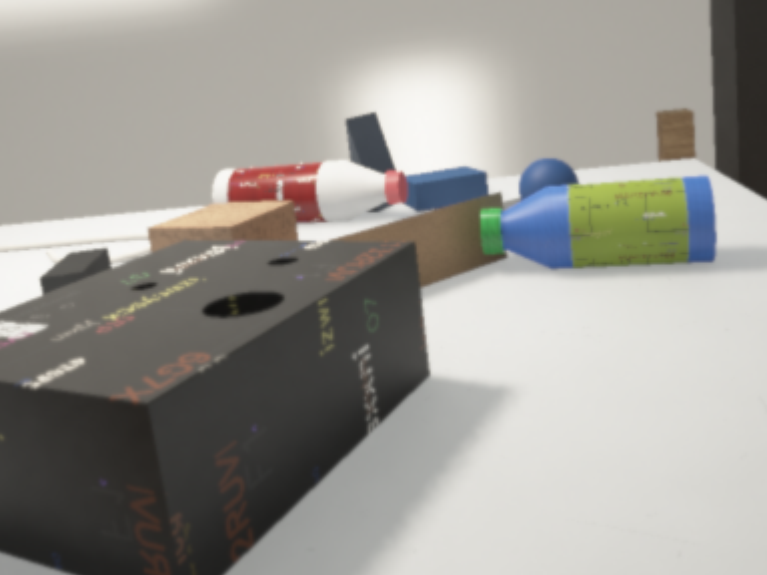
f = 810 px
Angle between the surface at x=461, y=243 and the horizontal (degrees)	90
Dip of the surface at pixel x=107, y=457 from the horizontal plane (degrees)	90
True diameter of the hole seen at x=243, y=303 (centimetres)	3.2
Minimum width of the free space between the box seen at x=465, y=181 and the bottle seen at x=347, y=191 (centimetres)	0.8
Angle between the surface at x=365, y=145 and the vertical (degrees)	14
